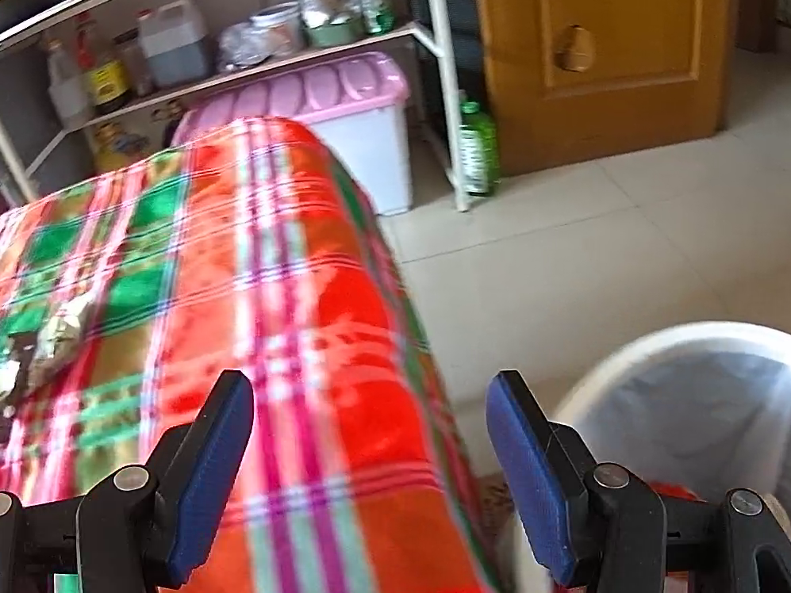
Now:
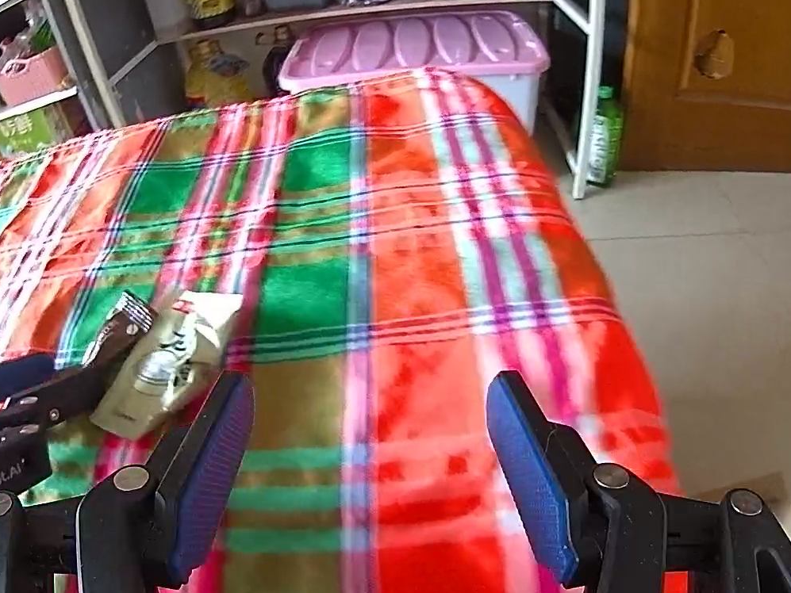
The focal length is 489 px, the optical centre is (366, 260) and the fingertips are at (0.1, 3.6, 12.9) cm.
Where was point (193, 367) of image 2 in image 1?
[64, 344]
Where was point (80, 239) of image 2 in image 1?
out of view
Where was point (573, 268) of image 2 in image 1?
[319, 239]
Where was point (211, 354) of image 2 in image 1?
[73, 333]
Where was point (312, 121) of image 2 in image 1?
[158, 175]
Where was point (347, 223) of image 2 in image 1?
[170, 240]
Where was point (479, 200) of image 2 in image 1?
[260, 205]
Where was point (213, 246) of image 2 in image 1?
[84, 273]
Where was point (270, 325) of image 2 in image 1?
[112, 312]
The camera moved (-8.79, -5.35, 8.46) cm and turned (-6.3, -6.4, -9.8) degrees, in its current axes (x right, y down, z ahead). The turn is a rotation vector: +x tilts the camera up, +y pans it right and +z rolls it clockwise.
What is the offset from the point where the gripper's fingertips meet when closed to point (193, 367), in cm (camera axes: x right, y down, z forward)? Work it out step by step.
Match in image 1: (64, 344)
Lens distortion: significant, but it mostly cancels in the depth
Corrected for the turn = (64, 344) rotated by (6.3, 6.4, 9.8) degrees = (132, 242)
Disparity in y = 242 − 367 = -125 px
Pixels from centre = 242 − 260 = -18 px
Depth = (focal length × move down − pixels from centre × move ahead) / disparity = (489 × (-5.35) − (-18) × 8.46) / (-125) = (-2616.15 − (-152.28)) / (-125) = -2463.87 / (-125) = 19.7 cm
Right of the camera ≈ -7.5 cm
Down from the camera ≈ 4.6 cm
From the fingertips = (right, down, depth) − fingertips = (-7.5, 4.6, 19.7) − (0.1, 3.6, 12.9) = (-7.6, 1.0, 6.8) cm
Between the fingers? no
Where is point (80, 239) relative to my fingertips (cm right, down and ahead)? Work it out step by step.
Match in image 1: out of view, so can't triangulate
Depth ≈ 28.5 cm
Right of the camera ≈ -19.0 cm
Down from the camera ≈ -1.4 cm
From the fingertips = (right, down, depth) − fingertips = (-19.0, -1.4, 28.5) − (0.1, 3.6, 12.9) = (-19.1, -5.0, 15.6) cm
Between the fingers? no
